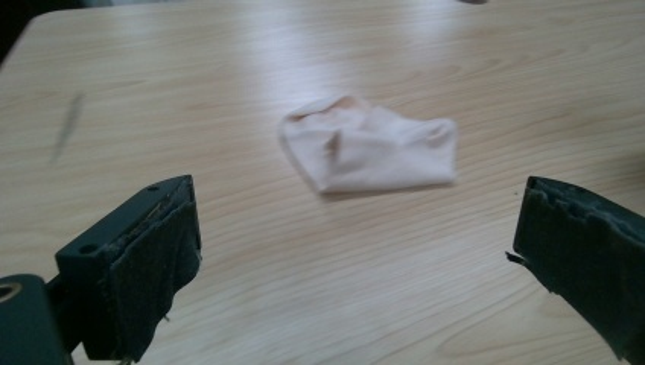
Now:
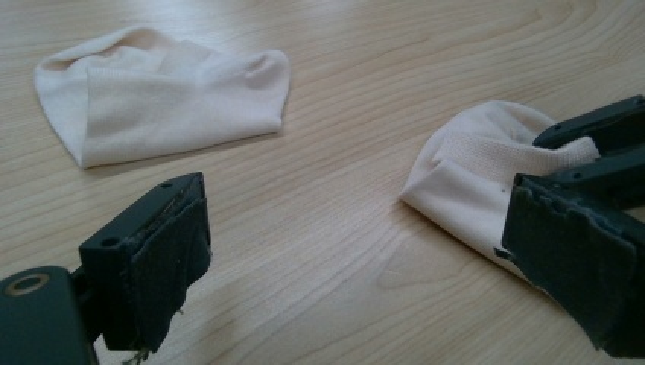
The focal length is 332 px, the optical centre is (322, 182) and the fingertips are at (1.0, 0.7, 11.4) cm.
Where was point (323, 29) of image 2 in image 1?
[476, 100]
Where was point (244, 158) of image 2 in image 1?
[426, 201]
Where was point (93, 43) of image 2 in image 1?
[316, 104]
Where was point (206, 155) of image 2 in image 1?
[400, 194]
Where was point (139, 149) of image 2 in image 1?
[361, 185]
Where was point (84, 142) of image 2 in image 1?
[327, 175]
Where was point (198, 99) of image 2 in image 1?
[398, 154]
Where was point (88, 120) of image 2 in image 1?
[331, 162]
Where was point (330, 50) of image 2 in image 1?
[484, 120]
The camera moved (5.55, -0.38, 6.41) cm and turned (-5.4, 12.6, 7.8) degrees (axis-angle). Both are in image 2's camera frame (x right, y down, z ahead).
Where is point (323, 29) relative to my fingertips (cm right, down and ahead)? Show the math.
Same point in image 1: (476, 100)
Lens distortion: small
With the camera's turn undone = (476, 100) rotated by (5.4, -12.6, -7.8) degrees = (384, 58)
Shift in x = 384 - 323 = 61 px
Pixels from centre = 384 - 322 = 62 px
Depth = (focal length * move right - pixels from centre * move ahead) / shift = (332 * 5.55 - 62 * 6.41) / 61 = (1842.6 - 397.42) / 61 = 1445.18 / 61 = 23.7 cm
Right of the camera = (x - centre x) * depth / focal length = (323 - 322) * 23.7 / 332 = 0.1 cm
Down from the camera = (y - centre y) * depth / focal length = (29 - 182) * 23.7 / 332 = -10.9 cm
From the fingertips = (right, down, depth) - fingertips = (0.1, -10.9, 23.7) - (1.0, 0.7, 11.4) = (-0.9, -11.6, 12.3) cm
If I closed now, would that point be between the fingertips? no
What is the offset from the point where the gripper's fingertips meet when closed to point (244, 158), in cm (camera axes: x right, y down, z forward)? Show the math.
Same point in image 1: (426, 201)
Lens distortion: small
With the camera's turn undone = (426, 201) rotated by (5.4, -12.6, -7.8) degrees = (349, 161)
Shift in x = 349 - 244 = 105 px
Pixels from centre = 349 - 322 = 27 px
Depth = (focal length * move right - pixels from centre * move ahead) / shift = (332 * 5.55 - 27 * 6.41) / 105 = (1842.6 - 173.07) / 105 = 1669.53 / 105 = 15.9 cm
Right of the camera = (x - centre x) * depth / focal length = (244 - 322) * 15.9 / 332 = -3.7 cm
Down from the camera = (y - centre y) * depth / focal length = (158 - 182) * 15.9 / 332 = -1.1 cm
From the fingertips = (right, down, depth) - fingertips = (-3.7, -1.1, 15.9) - (1.0, 0.7, 11.4) = (-4.7, -1.8, 4.5) cm
If I closed now, would that point be between the fingertips? no
